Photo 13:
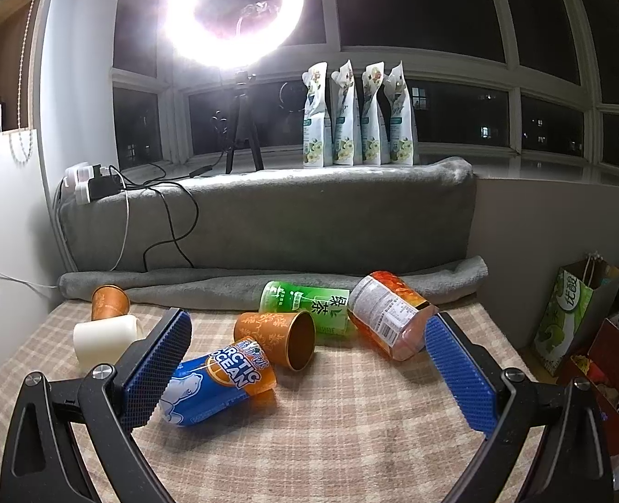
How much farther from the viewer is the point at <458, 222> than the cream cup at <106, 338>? I'd say 14.8cm.
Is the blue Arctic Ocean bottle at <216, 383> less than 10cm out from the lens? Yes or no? No.
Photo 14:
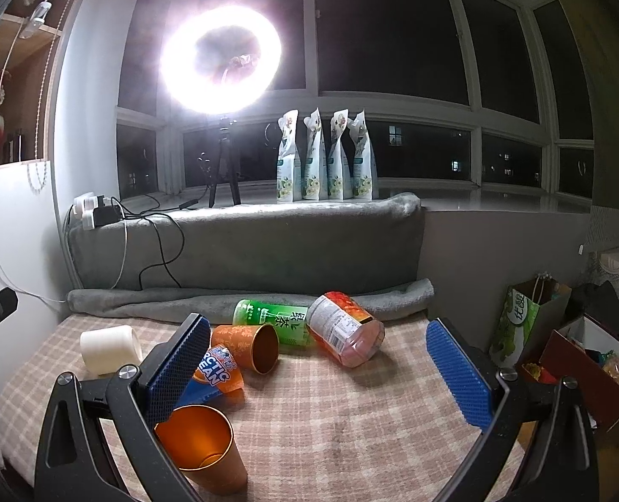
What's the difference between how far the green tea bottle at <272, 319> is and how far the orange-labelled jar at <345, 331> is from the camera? 6.5cm, approximately.
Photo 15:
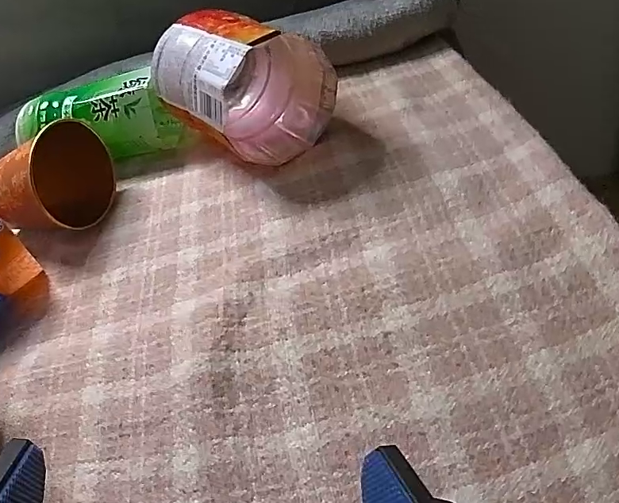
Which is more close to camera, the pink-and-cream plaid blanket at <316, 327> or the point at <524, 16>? The pink-and-cream plaid blanket at <316, 327> is nearer.
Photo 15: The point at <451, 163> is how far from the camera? Somewhere near 26.1cm.
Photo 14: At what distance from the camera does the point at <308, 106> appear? That's 106.7cm.
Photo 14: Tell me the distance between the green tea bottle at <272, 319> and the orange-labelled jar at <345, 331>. My estimate is 12.0cm.
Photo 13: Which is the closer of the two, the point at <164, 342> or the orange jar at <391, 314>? The closer one is the point at <164, 342>.
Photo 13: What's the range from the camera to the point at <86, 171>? 42.7cm.
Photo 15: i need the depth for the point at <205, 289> I'd estimate 23.2cm.
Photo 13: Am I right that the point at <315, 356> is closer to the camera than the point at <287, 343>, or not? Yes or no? No.
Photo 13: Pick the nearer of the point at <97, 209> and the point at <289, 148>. The point at <97, 209>, it seems.
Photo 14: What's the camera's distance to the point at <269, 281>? Its depth is about 48.7cm.
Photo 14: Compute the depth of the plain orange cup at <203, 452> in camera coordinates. Maybe 19.7cm.
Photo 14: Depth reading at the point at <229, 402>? 28.5cm or so.
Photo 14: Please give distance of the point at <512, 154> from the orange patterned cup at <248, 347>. Just about 167.9cm.
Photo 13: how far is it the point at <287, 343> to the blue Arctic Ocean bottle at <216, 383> Straight line: 8.5cm.
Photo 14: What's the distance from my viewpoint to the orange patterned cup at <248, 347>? Looks like 31.5cm.
